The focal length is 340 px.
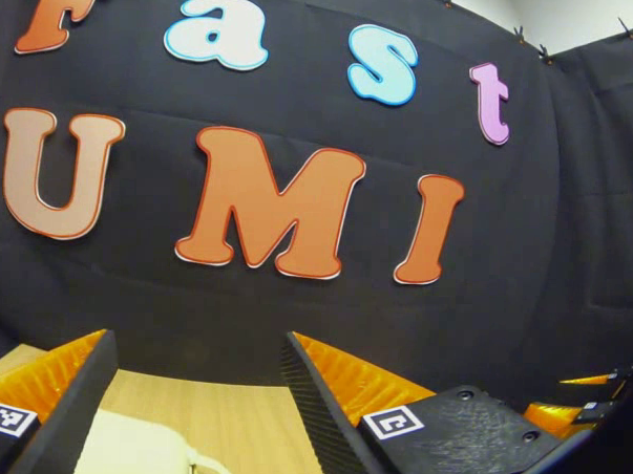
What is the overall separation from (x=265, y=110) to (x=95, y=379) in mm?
338

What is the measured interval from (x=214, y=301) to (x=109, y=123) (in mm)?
260

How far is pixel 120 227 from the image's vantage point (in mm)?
320

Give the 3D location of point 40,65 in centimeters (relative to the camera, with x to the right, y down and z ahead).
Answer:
(-32.6, -24.2, 25.6)

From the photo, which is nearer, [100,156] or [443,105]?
[100,156]

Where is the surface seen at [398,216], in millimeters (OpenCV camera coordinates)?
(107, -26, 427)

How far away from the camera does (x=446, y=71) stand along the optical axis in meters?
0.424

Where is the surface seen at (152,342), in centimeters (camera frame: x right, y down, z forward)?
(-18.6, 15.4, 35.7)

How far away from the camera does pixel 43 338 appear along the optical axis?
349 millimetres

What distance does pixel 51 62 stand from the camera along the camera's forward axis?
0.855 ft

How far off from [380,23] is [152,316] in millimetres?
532

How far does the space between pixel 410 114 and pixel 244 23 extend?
25.1 cm

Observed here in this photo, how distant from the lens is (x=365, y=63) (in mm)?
378

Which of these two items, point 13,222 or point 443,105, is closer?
point 13,222

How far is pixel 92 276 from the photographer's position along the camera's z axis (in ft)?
1.051

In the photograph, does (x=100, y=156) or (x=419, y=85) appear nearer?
(x=100, y=156)

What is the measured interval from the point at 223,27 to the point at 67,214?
0.320m

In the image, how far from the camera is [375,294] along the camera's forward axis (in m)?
0.444

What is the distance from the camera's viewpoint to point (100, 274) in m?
0.322

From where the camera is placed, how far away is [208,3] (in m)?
0.309

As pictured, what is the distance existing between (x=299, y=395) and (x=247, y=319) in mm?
279
